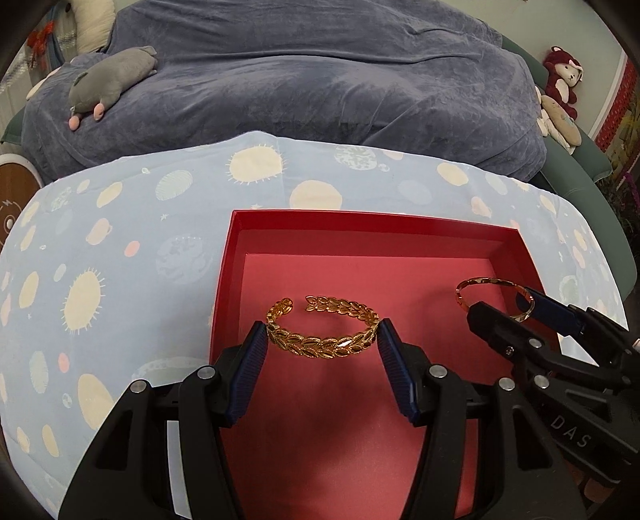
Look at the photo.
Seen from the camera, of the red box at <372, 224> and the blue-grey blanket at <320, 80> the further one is the blue-grey blanket.
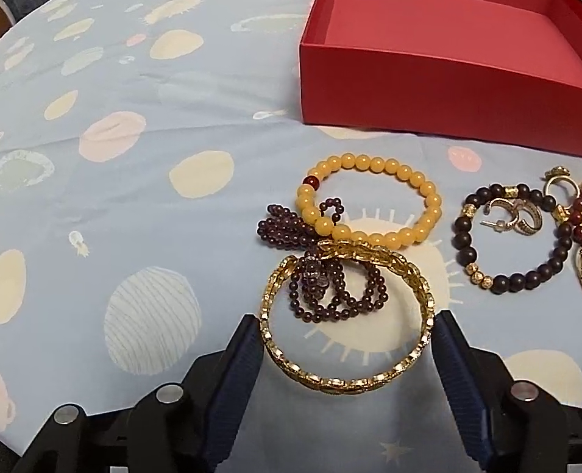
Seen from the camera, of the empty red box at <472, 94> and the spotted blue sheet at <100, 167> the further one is the spotted blue sheet.
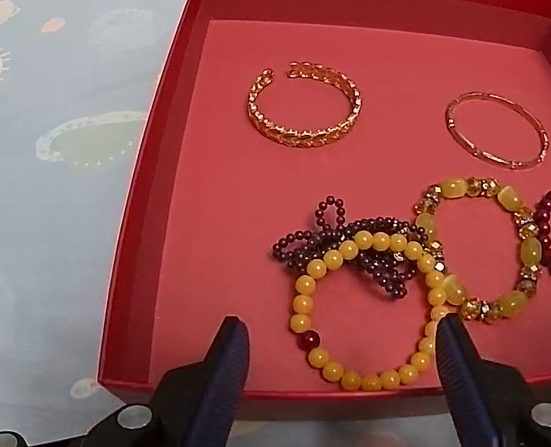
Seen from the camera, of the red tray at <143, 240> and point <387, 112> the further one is point <387, 112>.
